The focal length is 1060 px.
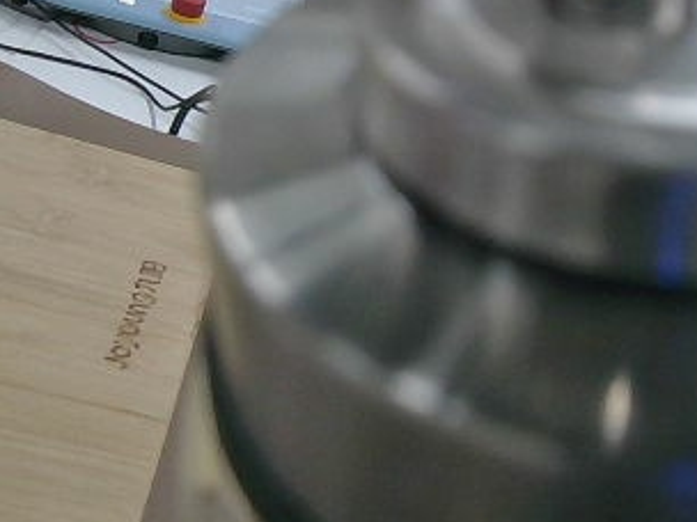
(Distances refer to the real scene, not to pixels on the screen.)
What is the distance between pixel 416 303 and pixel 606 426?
0.108ft

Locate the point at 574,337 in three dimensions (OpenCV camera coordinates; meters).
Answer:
(0.033, 0.011, 0.154)

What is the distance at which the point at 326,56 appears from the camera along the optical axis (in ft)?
0.66

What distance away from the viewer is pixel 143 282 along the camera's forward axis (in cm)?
44.6

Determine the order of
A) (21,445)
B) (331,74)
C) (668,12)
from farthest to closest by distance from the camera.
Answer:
(21,445) → (331,74) → (668,12)

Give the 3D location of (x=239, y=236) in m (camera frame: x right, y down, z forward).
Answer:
(-0.017, -0.004, 0.170)

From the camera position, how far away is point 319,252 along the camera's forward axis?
0.545 ft

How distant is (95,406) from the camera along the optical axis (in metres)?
0.38

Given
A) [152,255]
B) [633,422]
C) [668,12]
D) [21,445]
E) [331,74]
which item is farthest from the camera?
[152,255]

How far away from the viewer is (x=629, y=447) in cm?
14.4

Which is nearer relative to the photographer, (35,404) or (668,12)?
(668,12)

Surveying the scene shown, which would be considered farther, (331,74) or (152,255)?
(152,255)

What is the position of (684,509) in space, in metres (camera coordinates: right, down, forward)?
(0.045, 0.034, 0.144)

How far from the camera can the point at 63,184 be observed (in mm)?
486

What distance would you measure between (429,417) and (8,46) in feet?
2.54

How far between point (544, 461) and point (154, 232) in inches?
13.92

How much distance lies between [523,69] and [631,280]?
0.130ft

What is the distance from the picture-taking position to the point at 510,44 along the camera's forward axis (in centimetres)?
17.9

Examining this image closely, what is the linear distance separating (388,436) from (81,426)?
242mm

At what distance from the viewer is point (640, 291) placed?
6.28 inches

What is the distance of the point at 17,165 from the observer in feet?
1.60

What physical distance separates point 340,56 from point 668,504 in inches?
3.95

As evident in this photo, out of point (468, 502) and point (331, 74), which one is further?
point (331, 74)
